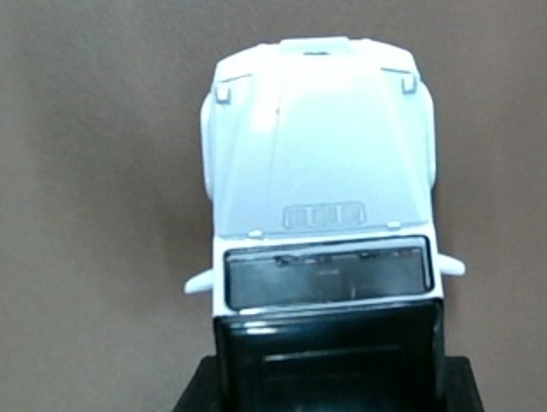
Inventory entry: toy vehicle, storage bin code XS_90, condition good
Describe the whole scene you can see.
A white toy jeep with a dark windshield and a black roof is seen from above, its hood pointing towards the top of the view. It has a small white mirror on each side, and dark gripper jaws appear on either side of its roof at the bottom edge. The background is a plain brown surface.
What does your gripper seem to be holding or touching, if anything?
Apparently the toy jeep, around its black roof
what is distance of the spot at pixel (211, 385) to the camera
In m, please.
0.152 meters.
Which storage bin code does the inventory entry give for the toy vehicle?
The storage bin code is XS_90.
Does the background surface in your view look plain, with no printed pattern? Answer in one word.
Yes
